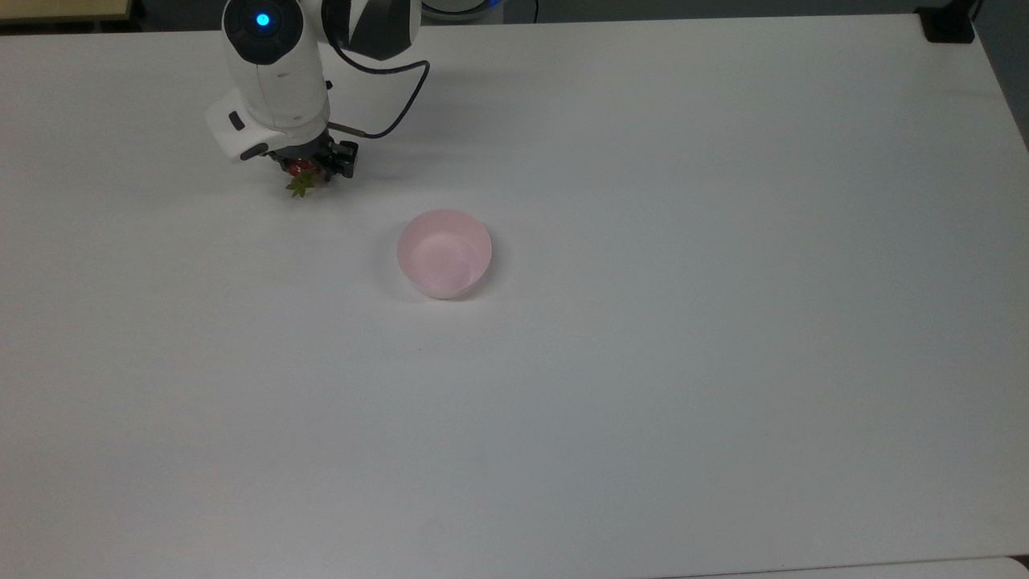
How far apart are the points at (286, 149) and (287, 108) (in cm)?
12.0
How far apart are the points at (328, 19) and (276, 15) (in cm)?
7.5
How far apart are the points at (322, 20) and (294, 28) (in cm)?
6.8
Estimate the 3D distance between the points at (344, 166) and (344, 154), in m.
0.021
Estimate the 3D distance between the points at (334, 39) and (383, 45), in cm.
5.0
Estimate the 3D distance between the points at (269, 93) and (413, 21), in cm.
16.2
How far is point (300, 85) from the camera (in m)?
0.683
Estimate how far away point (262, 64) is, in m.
0.642
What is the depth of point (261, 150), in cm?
77.9
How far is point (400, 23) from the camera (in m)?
0.711
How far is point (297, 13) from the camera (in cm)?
64.2
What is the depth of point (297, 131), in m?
0.765
